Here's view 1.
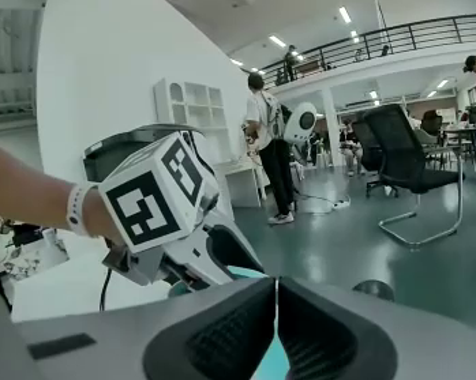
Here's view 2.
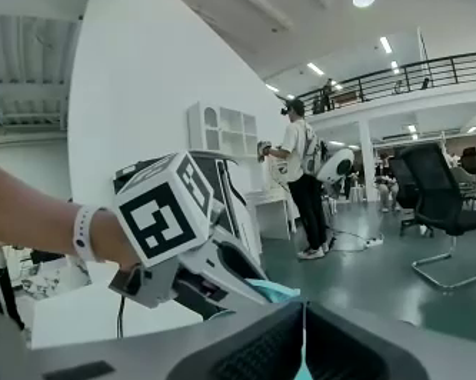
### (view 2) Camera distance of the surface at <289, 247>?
approx. 2.51 meters

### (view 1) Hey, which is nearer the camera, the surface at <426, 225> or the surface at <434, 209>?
the surface at <426, 225>

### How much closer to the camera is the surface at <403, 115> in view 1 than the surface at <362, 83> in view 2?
4.04 meters

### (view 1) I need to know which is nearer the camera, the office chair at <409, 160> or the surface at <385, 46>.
the office chair at <409, 160>

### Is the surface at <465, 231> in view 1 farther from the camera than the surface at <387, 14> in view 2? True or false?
false

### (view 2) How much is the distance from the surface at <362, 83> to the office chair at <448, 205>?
approx. 5.49 meters

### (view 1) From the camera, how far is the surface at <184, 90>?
approx. 2.42 meters

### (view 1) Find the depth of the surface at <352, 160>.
approx. 3.47 meters

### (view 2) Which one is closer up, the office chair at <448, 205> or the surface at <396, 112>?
the office chair at <448, 205>

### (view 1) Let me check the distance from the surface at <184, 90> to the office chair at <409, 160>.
approx. 2.49 meters

